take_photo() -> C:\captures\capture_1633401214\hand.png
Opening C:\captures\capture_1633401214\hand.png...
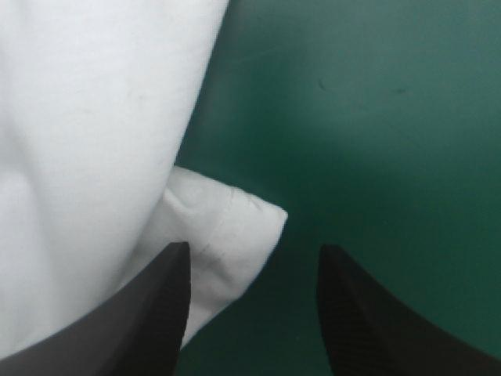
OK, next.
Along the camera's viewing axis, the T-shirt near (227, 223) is 13 centimetres out.
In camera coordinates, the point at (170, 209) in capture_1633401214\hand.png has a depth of 12 centimetres.
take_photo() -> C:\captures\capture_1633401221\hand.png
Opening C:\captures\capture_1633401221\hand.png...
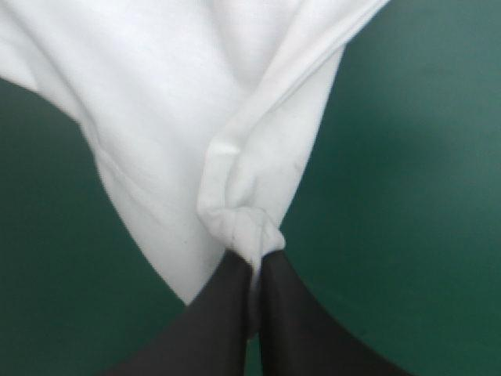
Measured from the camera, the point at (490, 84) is 14 centimetres away.
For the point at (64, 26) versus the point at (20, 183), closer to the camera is the point at (64, 26).
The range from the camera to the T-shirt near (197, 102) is 16 centimetres.
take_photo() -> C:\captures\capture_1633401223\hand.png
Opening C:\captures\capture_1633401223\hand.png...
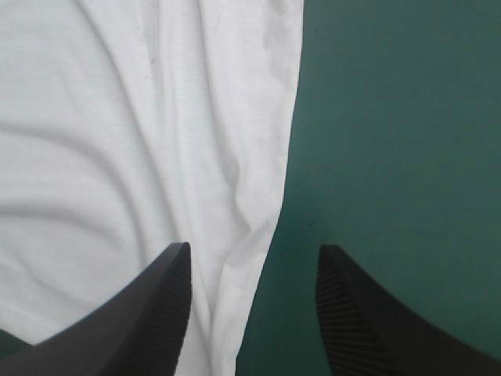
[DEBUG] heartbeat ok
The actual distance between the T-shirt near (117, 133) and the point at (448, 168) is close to 27 centimetres.
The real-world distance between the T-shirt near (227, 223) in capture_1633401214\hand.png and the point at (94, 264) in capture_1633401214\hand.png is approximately 4 centimetres.
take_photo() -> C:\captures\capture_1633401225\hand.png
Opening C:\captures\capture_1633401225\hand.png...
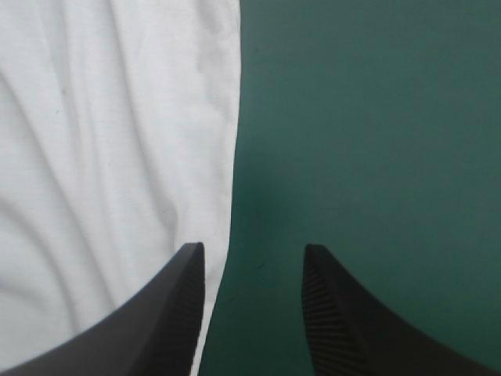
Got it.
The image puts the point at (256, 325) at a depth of 29 centimetres.
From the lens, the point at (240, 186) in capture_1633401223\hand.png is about 31 centimetres away.
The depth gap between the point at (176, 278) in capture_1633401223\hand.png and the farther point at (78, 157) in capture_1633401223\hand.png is 22 centimetres.
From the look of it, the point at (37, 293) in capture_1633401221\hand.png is 21 centimetres from the camera.
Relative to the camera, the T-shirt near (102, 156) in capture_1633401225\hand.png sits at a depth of 27 centimetres.
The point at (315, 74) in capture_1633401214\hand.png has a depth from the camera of 13 centimetres.
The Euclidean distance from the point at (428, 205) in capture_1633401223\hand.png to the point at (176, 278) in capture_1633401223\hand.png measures 26 centimetres.
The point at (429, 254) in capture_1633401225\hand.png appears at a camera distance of 29 centimetres.
